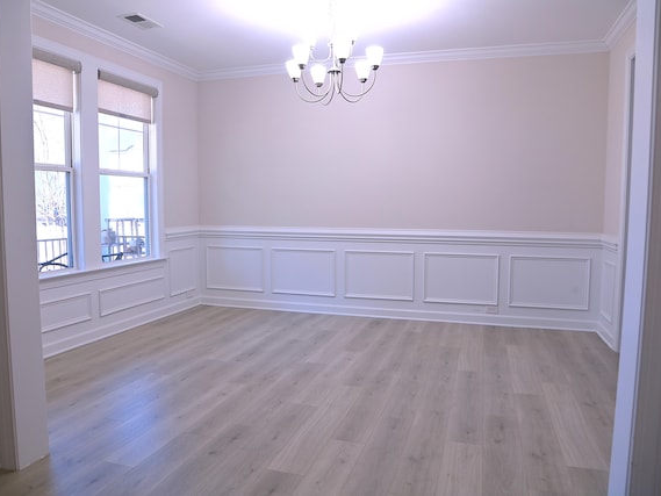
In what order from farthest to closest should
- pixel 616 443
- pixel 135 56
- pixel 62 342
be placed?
pixel 135 56 > pixel 62 342 > pixel 616 443

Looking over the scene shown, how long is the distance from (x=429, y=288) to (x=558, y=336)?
1303 mm

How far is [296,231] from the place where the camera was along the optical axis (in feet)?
18.9

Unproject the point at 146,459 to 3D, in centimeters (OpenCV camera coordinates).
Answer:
(-89, 103, 244)

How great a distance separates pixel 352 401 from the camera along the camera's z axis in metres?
3.21

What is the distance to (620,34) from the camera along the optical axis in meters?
4.38

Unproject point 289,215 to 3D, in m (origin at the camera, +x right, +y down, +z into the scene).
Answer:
(-0.47, -0.37, 5.80)

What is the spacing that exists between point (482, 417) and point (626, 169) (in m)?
2.51

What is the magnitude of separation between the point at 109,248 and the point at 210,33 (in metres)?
2.21

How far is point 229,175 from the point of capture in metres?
5.97

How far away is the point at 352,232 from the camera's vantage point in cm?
555

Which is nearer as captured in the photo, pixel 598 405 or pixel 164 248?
pixel 598 405

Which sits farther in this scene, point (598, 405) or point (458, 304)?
point (458, 304)

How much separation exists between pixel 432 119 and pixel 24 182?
157 inches

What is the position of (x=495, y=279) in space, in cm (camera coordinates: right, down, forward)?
(169, 32, 522)

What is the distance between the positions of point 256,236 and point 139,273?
1404mm

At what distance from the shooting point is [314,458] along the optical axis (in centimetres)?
249

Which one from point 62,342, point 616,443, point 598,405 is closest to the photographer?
point 616,443

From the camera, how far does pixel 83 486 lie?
2.20m

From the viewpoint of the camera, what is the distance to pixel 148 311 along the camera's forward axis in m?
5.22

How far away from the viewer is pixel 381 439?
8.83ft

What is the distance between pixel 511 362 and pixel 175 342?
2.86 meters

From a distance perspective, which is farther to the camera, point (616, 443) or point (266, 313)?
point (266, 313)
